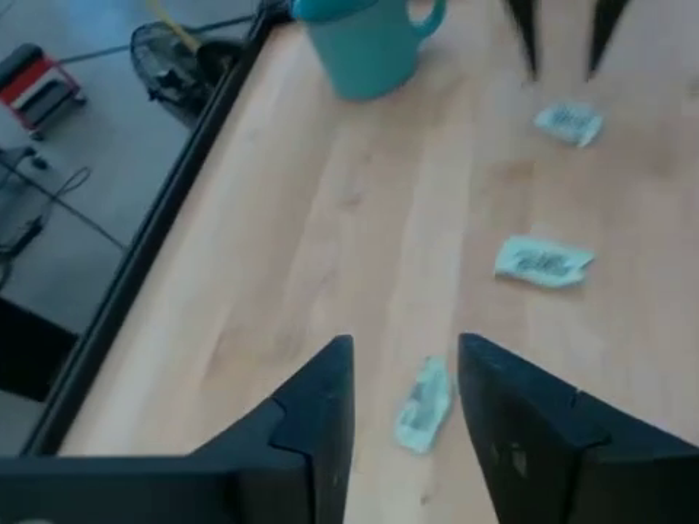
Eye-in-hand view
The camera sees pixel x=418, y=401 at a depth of 29.3 centimetres.
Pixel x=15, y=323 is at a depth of 147.6 centimetres.
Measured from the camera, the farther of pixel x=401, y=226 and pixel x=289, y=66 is pixel x=289, y=66.
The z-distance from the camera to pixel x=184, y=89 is 173.5 centimetres.
